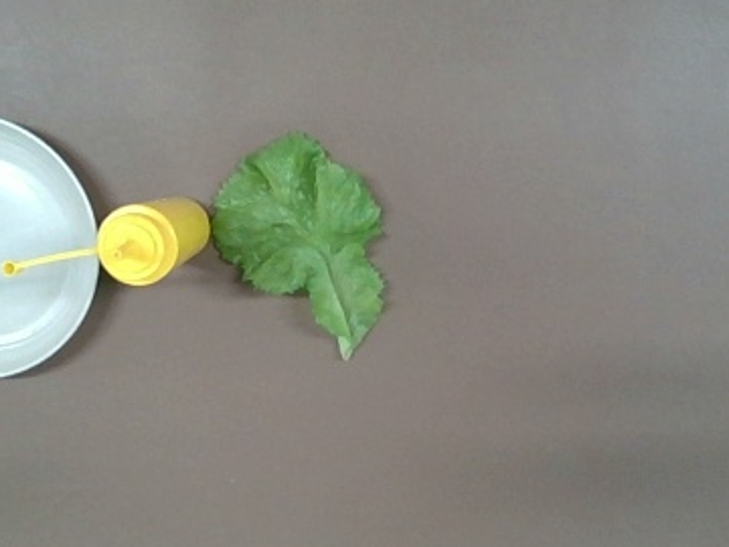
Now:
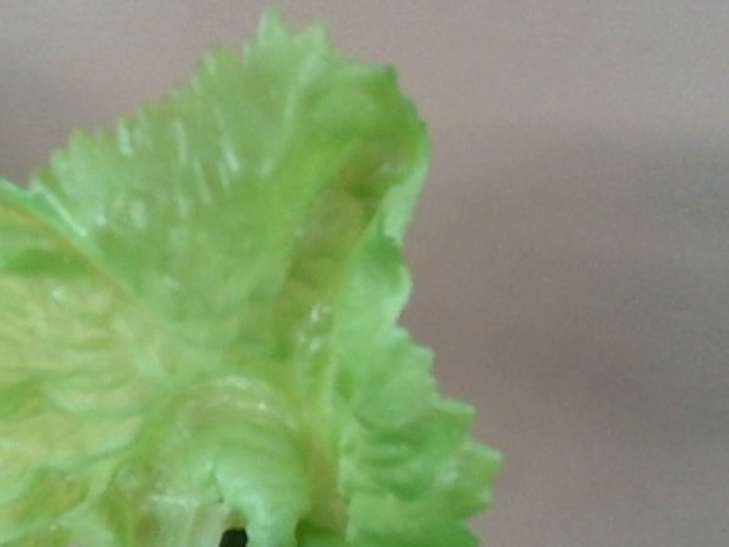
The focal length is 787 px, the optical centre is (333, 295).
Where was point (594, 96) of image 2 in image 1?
[432, 82]
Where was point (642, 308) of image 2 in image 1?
[484, 194]
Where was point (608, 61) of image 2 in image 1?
[435, 64]
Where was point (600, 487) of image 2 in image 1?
[487, 310]
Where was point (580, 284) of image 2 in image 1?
[447, 185]
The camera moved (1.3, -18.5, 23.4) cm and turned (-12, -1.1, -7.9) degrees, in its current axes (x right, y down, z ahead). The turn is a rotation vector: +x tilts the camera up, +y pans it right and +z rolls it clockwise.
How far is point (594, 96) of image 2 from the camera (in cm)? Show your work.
Same point in image 1: (432, 82)
Lens distortion: small
Without the rotation = (432, 82) rotated by (12, 1.1, 7.9) degrees = (499, -90)
Disparity in y = -90 - 96 = -186 px
Pixels from centre = -90 - 295 = -385 px
Depth = (focal length * move down - pixels from centre * move ahead) / disparity = (787 * (-18.5) - (-385) * 23.4) / (-186) = (-14559.5 - (-9009)) / (-186) = -5550.5 / (-186) = 29.8 cm
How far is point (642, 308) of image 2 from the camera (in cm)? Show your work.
Same point in image 1: (484, 194)
Lens distortion: small
Without the rotation = (484, 194) rotated by (12, 1.1, 7.9) degrees = (532, 44)
Disparity in y = 44 - 308 = -264 px
Pixels from centre = 44 - 295 = -251 px
Depth = (focal length * move down - pixels from centre * move ahead) / disparity = (787 * (-18.5) - (-251) * 23.4) / (-264) = (-14559.5 - (-5873.4)) / (-264) = -8686.1 / (-264) = 32.9 cm
